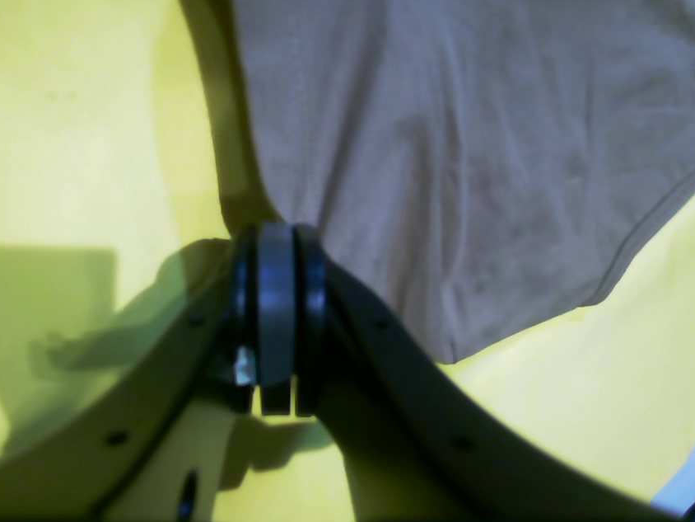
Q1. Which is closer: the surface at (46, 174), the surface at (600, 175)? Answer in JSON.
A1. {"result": "surface at (46, 174)"}

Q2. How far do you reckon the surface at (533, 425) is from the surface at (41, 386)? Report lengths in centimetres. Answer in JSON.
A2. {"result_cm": 22.9}

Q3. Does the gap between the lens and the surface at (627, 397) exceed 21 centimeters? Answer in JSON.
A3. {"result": true}

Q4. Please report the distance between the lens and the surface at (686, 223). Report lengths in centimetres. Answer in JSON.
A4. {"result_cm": 28.7}

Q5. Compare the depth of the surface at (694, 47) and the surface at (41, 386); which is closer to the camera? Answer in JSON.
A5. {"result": "surface at (41, 386)"}

